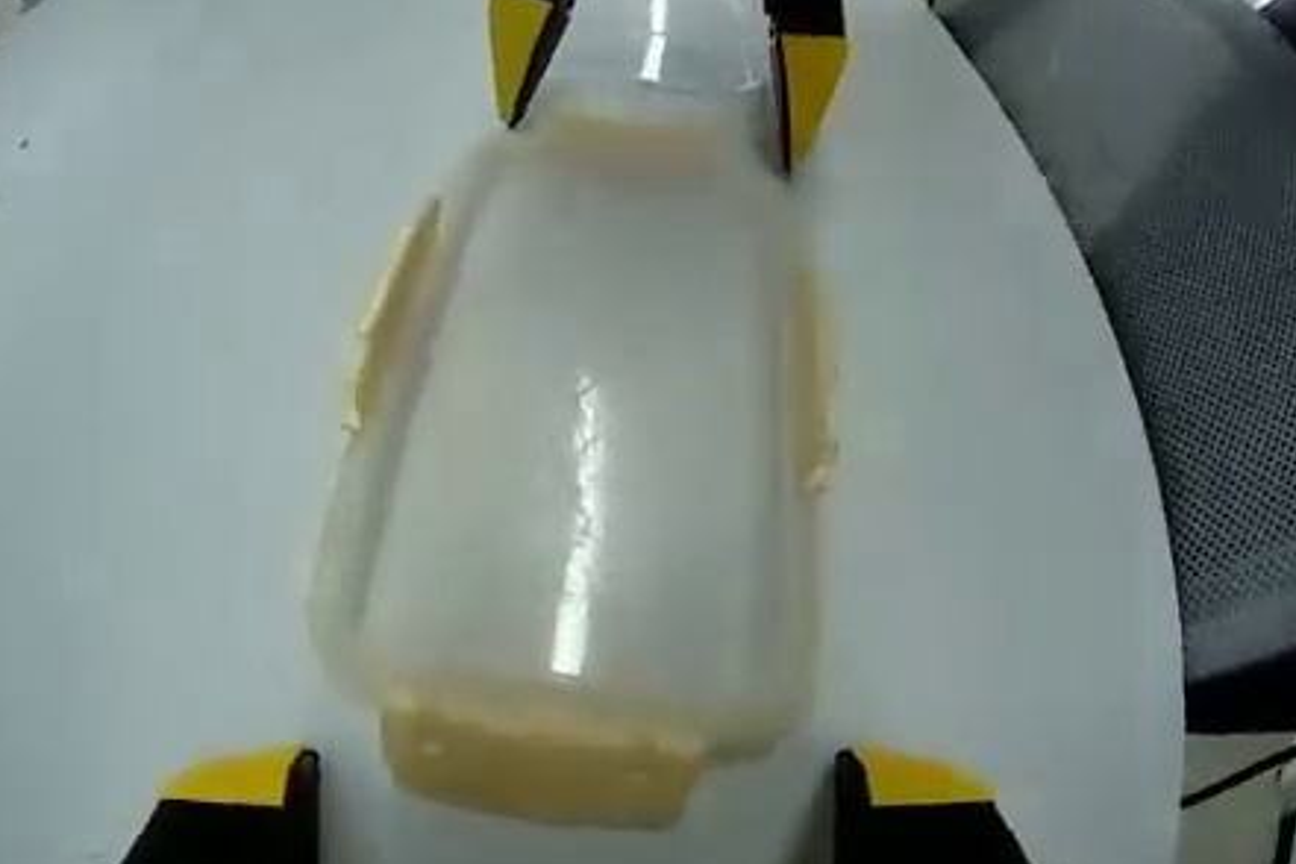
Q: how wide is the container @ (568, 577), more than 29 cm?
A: no
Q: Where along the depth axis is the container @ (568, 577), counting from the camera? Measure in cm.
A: ~13.6 cm
